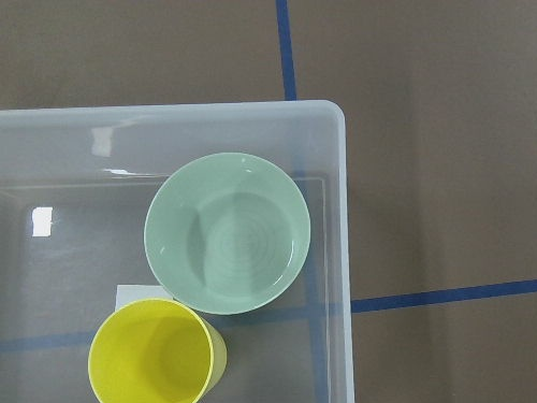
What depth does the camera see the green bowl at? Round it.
From the lens, the green bowl is about 16 inches away.
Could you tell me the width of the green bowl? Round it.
The real-world width of the green bowl is close to 5 inches.
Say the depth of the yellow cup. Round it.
The depth at the yellow cup is 15 inches.
